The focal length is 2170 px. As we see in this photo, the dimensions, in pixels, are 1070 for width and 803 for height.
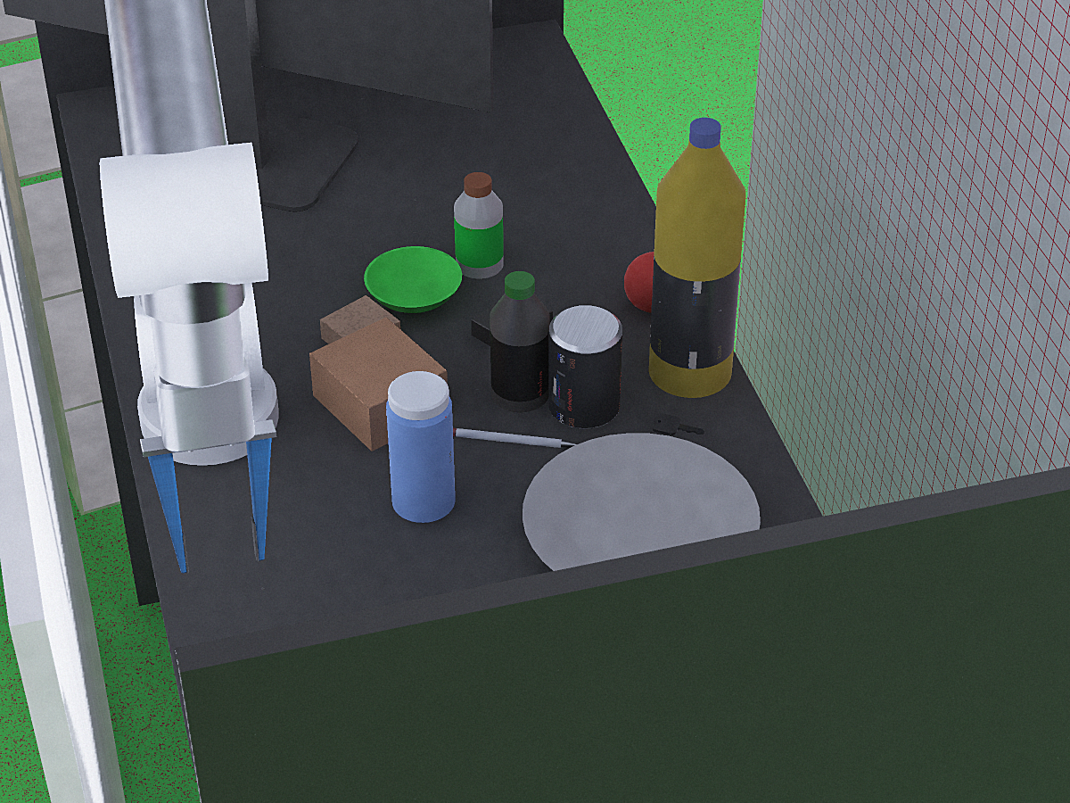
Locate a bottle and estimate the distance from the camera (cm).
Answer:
(519, 346), 218.5 cm

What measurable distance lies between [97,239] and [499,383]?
21.41 inches

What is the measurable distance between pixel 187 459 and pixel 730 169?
613mm

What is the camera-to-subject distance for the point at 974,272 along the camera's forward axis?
2401mm

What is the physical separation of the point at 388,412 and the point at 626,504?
26.2 cm

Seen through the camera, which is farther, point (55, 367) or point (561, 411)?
point (55, 367)

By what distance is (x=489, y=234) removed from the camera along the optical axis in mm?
2373

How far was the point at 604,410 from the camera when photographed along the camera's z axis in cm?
221.2

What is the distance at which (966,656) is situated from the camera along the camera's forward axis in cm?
149.4

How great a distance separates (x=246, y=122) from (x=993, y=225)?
33.77 inches

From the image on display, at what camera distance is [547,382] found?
7.353 feet

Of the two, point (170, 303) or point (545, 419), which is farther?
point (545, 419)

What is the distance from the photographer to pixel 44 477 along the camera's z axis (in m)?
1.833

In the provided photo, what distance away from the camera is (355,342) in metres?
2.237

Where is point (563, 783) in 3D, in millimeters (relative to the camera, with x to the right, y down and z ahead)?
(19, 258, 1463)

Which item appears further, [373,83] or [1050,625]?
[373,83]

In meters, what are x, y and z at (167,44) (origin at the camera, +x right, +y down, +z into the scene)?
(-0.293, -0.285, 1.728)

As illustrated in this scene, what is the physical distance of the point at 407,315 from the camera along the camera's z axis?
2.363 meters
